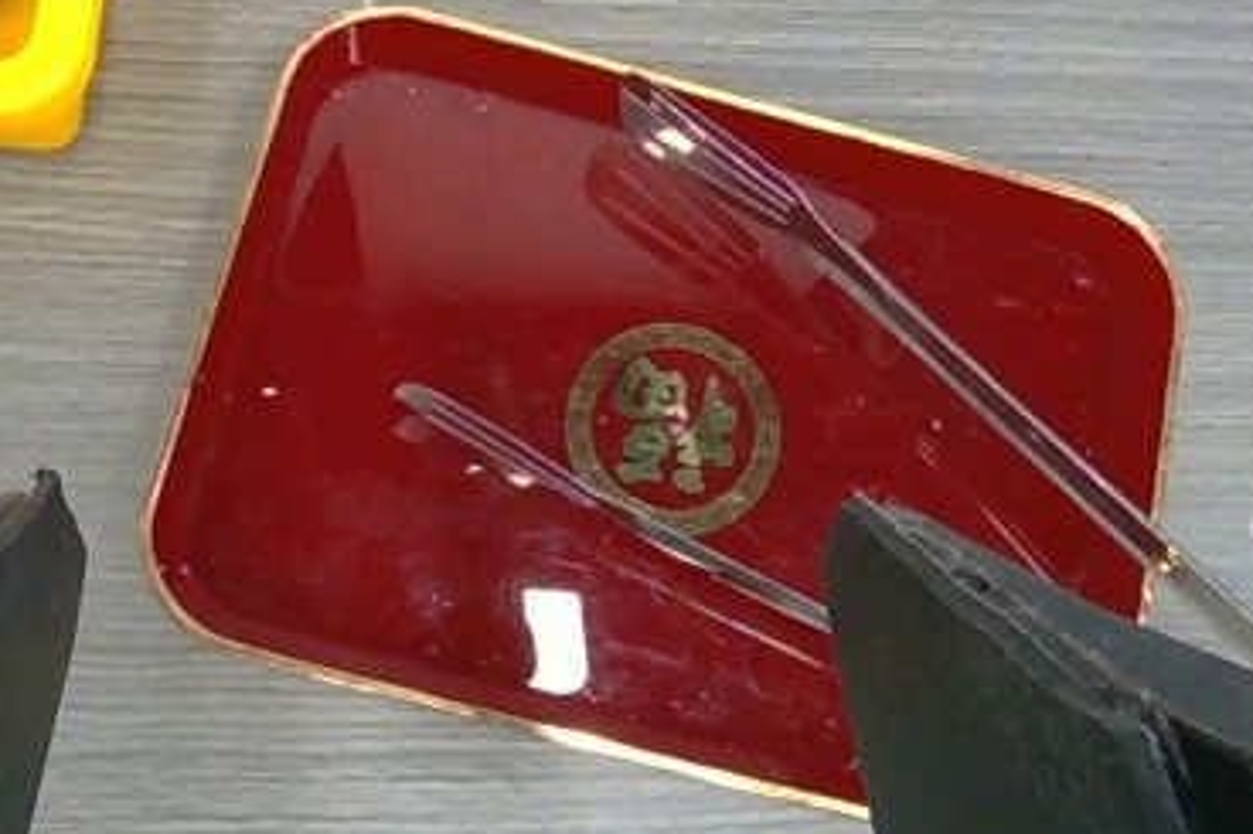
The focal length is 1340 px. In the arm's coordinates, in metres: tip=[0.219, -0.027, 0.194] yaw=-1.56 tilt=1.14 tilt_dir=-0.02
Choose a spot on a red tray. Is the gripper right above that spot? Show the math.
Red tray: at (461, 226)
Where the gripper would land: (417, 639)
Gap right in the image ≈ 0.010 m
Gap up in the image ≈ 0.106 m
Image right, in the arm's axes = (cos(yaw), sin(yaw)) = (cos(-1.56), sin(-1.56)) = (0.011, -1.000)
Image up, in the arm's axes = (-sin(yaw), cos(yaw)) = (1.000, 0.011)
Move = gap right · image right + gap up · image up = 0.010 · (0.011, -1.000) + 0.106 · (1.000, 0.011) = (0.106, -0.009) m
Goal = tip + move = (0.219, -0.027) + (0.106, -0.009) = (0.325, -0.036) m
Length of the move = √(0.106² + (-0.009)²) = 0.106 m
Lined up (within 0.02 m)? 0.106 ≥ 0.02, so no
